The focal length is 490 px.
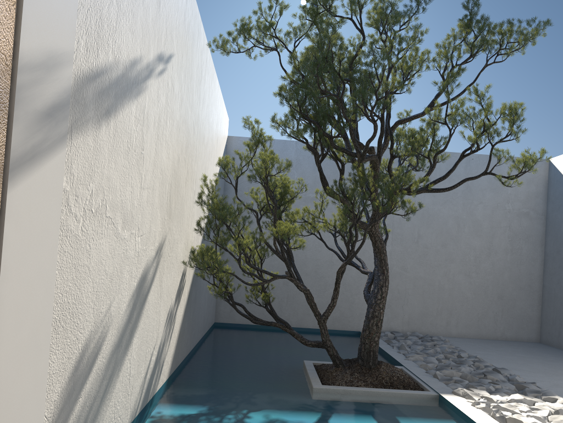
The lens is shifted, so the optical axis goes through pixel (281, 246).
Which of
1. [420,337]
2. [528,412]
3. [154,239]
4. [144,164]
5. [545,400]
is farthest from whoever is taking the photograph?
[420,337]

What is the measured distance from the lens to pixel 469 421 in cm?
329

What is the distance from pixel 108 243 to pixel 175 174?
148 centimetres

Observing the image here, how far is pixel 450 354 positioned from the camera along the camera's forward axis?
5.57m

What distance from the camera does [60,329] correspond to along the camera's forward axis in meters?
1.71

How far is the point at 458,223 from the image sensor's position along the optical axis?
7.27 meters

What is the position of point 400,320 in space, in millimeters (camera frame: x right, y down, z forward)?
(1764, 1087, 7208)

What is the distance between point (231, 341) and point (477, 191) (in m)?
4.30

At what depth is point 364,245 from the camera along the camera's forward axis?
284 inches

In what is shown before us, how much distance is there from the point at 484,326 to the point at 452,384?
345 centimetres

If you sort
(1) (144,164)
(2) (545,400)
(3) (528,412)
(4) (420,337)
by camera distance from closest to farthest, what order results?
(1) (144,164) < (3) (528,412) < (2) (545,400) < (4) (420,337)

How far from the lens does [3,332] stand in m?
1.33

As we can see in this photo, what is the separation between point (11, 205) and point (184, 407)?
2254mm

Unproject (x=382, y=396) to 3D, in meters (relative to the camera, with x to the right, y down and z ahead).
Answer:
(0.80, 1.18, 3.84)

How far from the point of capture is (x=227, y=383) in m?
3.93

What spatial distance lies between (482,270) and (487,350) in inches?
57.3

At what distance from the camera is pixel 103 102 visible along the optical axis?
198 centimetres

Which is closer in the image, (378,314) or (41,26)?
(41,26)

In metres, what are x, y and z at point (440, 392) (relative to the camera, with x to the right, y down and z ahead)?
(1.27, 1.17, 3.91)

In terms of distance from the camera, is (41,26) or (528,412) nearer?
(41,26)

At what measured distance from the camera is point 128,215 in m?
2.43

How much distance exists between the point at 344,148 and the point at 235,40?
1.26m

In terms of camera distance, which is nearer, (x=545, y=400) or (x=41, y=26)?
(x=41, y=26)
